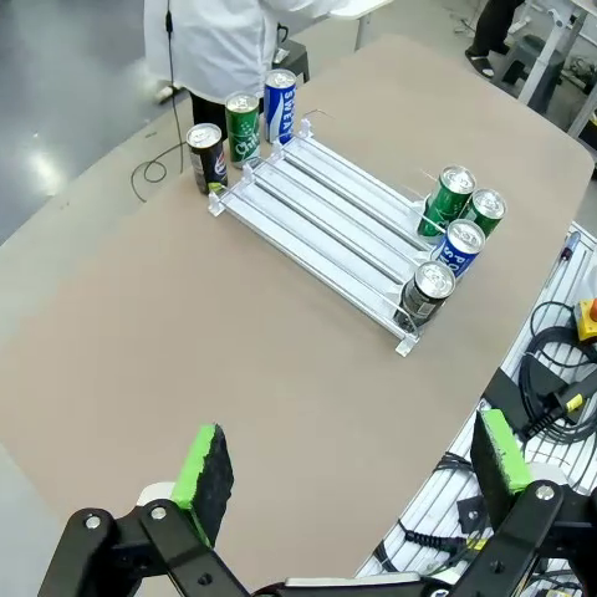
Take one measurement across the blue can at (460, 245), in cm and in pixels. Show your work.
Real size ≈ 4.5 cm
Edges: (445, 234), (474, 256)
Size in pixels = √((474 − 445)² + (256 − 234)²) = 36 px
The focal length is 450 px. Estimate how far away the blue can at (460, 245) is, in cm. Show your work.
Depth = focal length × real size / size in pixels = 450 × 4.5 / 36 = 56.2 cm
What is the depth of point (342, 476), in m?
0.55
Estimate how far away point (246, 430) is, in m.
0.56
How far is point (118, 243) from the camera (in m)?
0.66
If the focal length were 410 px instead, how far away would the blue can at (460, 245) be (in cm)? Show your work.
Depth = focal length × real size / size in pixels = 410 × 4.5 / 36 = 51.2 cm
